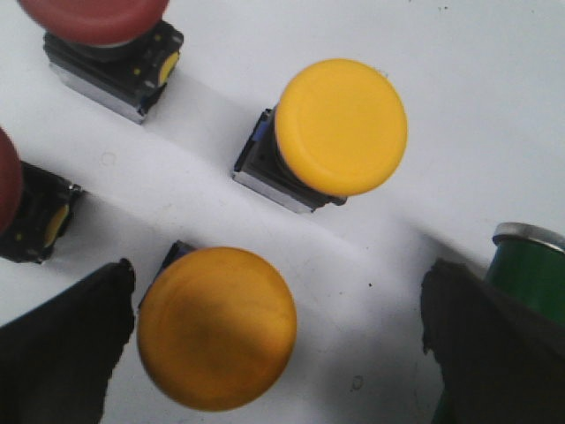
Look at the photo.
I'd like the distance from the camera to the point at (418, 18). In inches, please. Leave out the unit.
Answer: 8.6
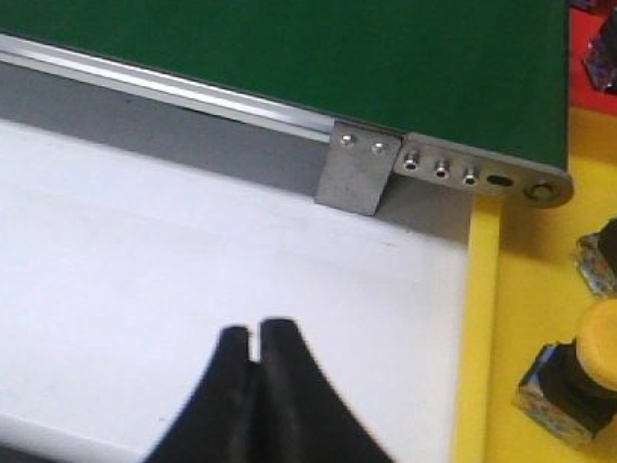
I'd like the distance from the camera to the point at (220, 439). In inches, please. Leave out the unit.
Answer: 3.2
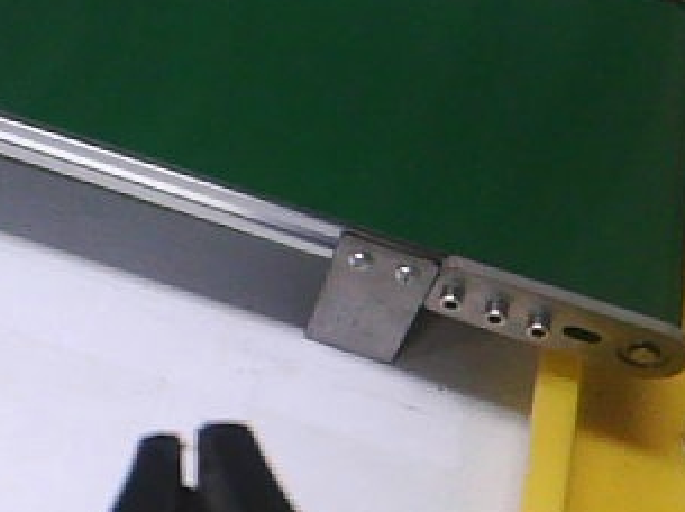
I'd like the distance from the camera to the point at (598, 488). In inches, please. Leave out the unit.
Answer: 15.8
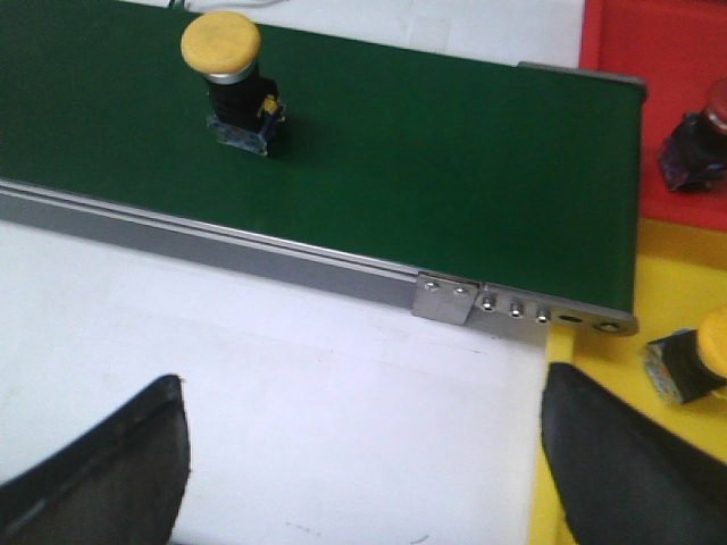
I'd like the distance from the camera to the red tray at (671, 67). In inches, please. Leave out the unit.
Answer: 16.8
